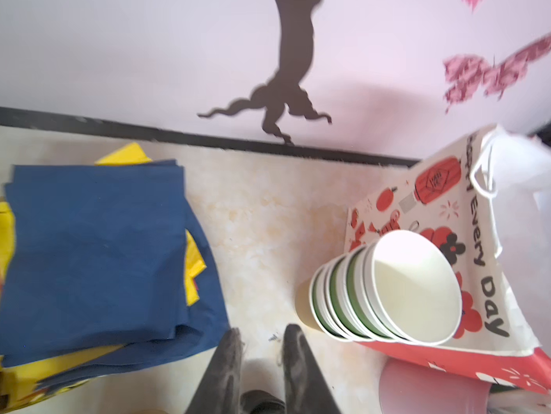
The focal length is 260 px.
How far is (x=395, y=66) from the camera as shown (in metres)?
0.42

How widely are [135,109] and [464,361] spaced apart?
0.52m

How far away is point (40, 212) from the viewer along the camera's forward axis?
11.76 inches

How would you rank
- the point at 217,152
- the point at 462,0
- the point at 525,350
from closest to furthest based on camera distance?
the point at 525,350
the point at 462,0
the point at 217,152

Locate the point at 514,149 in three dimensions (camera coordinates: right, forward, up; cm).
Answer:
(27.2, 31.4, 6.2)

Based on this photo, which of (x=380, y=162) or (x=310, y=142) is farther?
(x=380, y=162)

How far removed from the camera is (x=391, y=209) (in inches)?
14.92

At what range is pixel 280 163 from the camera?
498 millimetres

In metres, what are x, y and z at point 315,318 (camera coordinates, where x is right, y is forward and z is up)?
(0.047, 0.322, -0.123)

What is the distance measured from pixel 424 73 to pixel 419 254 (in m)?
0.33

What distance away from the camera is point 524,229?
1.097ft

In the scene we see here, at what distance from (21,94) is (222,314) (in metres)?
0.43

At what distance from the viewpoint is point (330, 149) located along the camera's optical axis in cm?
57.6

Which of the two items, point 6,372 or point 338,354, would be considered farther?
point 338,354

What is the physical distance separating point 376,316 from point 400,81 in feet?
1.25

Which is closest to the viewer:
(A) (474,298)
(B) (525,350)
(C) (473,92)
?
(B) (525,350)

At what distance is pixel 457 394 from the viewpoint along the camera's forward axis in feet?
1.03

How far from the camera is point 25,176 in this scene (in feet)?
0.96

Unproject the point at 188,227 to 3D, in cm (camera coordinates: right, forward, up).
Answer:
(-11.7, 34.7, -2.5)

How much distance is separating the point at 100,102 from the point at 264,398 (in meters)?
0.47

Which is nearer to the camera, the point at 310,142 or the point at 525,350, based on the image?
the point at 525,350

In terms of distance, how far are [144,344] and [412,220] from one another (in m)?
0.34

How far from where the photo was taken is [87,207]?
0.31m
